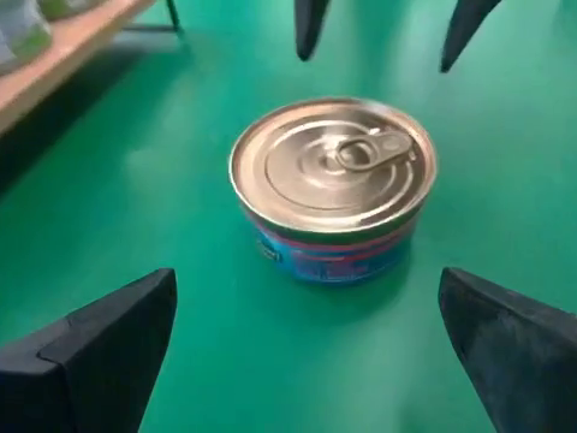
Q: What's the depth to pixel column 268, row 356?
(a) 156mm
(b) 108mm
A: a
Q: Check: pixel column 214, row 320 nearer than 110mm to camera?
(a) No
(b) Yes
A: a
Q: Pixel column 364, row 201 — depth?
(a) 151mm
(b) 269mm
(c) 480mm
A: a
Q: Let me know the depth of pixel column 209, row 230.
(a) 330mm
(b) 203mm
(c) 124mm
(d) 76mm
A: b
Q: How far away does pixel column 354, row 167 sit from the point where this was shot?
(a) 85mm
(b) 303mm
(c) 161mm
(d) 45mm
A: c
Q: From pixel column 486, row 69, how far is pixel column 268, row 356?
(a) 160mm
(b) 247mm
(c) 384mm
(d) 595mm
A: b
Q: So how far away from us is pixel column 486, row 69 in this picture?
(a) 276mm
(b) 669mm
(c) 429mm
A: a
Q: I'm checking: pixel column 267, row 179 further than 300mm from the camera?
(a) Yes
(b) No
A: b
